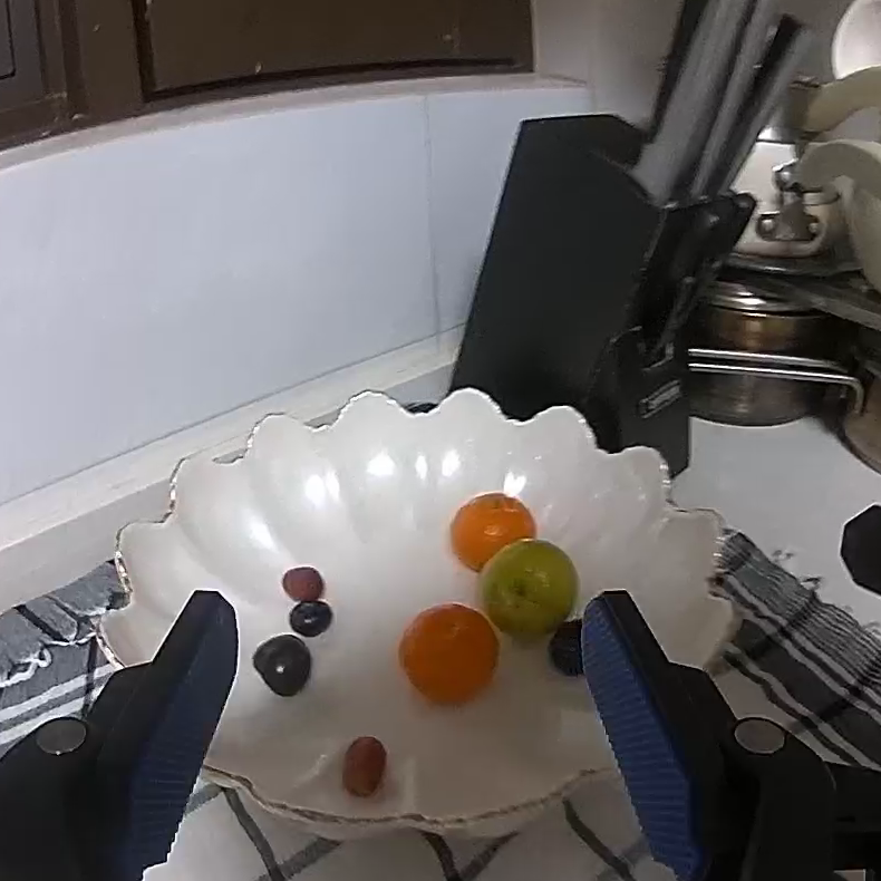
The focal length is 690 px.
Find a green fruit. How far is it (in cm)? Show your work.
Position in the image: (525, 582)
Edges: (495, 554), (562, 621)
Size in pixels = sqrt((562 - 495)**2 + (621 - 554)**2) = 95 px
Physical size ~ 4.6 cm
Distance from the camera = focal length * physical size / size in pixels = 690 * 4.6 / 95 = 33.4 cm
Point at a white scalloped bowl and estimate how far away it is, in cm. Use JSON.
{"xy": [358, 496], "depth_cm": 41.2}
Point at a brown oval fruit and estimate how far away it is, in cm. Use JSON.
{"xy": [364, 763], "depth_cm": 25.8}
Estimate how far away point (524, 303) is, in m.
0.412
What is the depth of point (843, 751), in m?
0.248
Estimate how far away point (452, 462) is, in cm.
41.6
